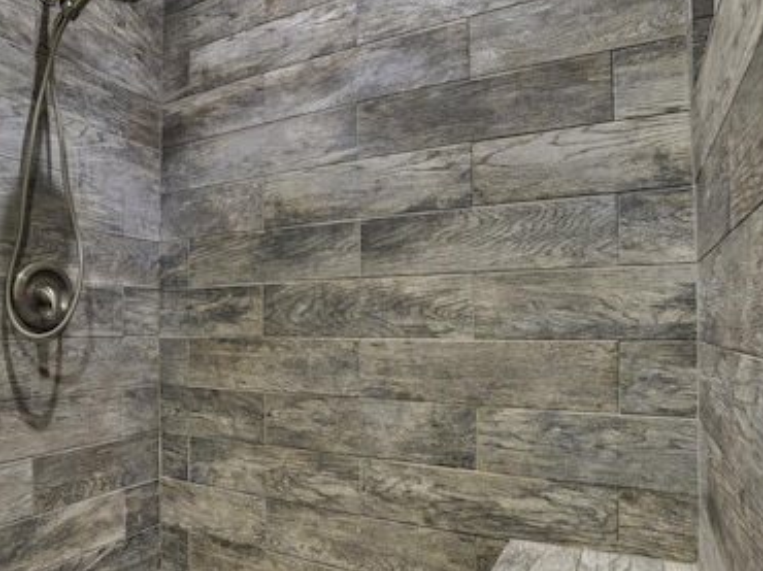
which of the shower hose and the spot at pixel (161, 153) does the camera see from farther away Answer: The spot at pixel (161, 153)
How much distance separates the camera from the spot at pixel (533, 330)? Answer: 1.35 m
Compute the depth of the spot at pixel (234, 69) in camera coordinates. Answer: 1.76 m
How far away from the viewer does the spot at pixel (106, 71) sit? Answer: 1.73 m
